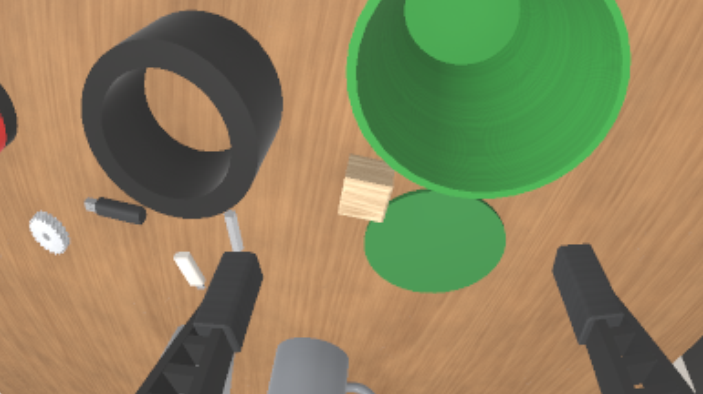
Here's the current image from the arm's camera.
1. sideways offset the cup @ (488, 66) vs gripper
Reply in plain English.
Centering the tool tip on the cup @ (488, 66) calls for a sideways translation of 4.2 cm right.
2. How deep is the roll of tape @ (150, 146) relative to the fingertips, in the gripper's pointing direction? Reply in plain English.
In the gripper's forward direction, the gap from the tips to the roll of tape @ (150, 146) measures 12.3 cm.
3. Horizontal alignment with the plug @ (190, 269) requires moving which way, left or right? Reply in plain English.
Relative to the end effector, the plug @ (190, 269) falls on the left.
